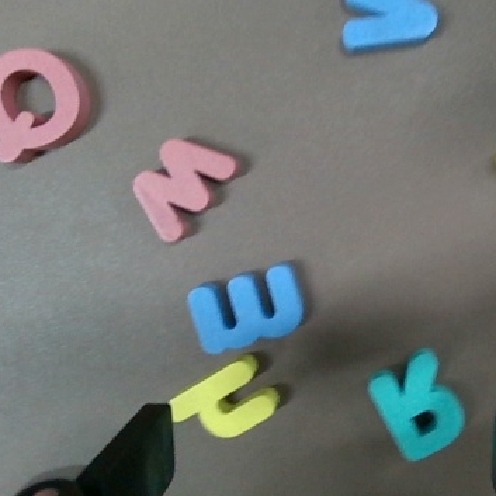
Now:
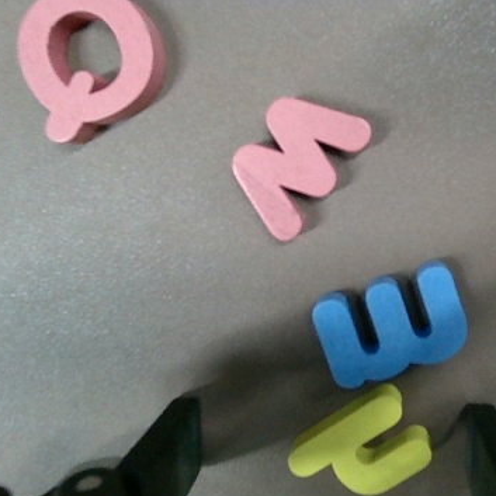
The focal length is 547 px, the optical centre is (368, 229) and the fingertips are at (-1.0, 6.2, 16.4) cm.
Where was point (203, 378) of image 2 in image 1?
[106, 345]
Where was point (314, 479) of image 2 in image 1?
[185, 424]
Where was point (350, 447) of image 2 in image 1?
[212, 400]
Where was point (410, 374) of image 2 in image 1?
[260, 345]
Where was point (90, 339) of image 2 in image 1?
[19, 312]
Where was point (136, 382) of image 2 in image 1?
[54, 348]
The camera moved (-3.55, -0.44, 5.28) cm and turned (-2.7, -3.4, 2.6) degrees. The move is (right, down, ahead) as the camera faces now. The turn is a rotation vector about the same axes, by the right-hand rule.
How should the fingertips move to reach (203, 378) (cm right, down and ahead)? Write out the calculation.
Match in image 1: (106, 345)
Lens distortion: small
With the camera's turn undone = (106, 345) rotated by (2.7, 3.4, -2.6) degrees = (152, 326)
Disparity in y = 326 - 378 = -52 px
Pixels from centre = 326 - 229 = 97 px
Depth = (focal length * move down - pixels from centre * move ahead) / disparity = (547 * (-0.44) - 97 * 5.28) / (-52) = (-240.68 - 512.16) / (-52) = -752.84 / (-52) = 14.5 cm
Right of the camera = (x - centre x) * depth / focal length = (203 - 368) * 14.5 / 547 = -4.4 cm
Down from the camera = (y - centre y) * depth / focal length = (378 - 229) * 14.5 / 547 = 3.9 cm
Offset = (right, down, depth) - fingertips = (-4.4, 3.9, 14.5) - (-1.0, 6.2, 16.4) = (-3.4, -2.3, -1.9) cm
Between the fingers? no
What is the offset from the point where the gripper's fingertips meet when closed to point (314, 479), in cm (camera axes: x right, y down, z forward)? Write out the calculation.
Match in image 1: (185, 424)
Lens distortion: small
With the camera's turn undone = (185, 424) rotated by (2.7, 3.4, -2.6) degrees = (231, 399)
Disparity in x = 231 - 314 = -83 px
Pixels from centre = 231 - 368 = -137 px
Depth = (focal length * move right - pixels from centre * move ahead) / disparity = (547 * (-3.55) - (-137) * 5.28) / (-83) = (-1941.85 - (-723.36)) / (-83) = -1218.49 / (-83) = 14.7 cm
Right of the camera = (x - centre x) * depth / focal length = (314 - 368) * 14.7 / 547 = -1.5 cm
Down from the camera = (y - centre y) * depth / focal length = (479 - 229) * 14.7 / 547 = 6.7 cm
Offset = (right, down, depth) - fingertips = (-1.5, 6.7, 14.7) - (-1.0, 6.2, 16.4) = (-0.5, 0.5, -1.7) cm
Between the fingers? yes
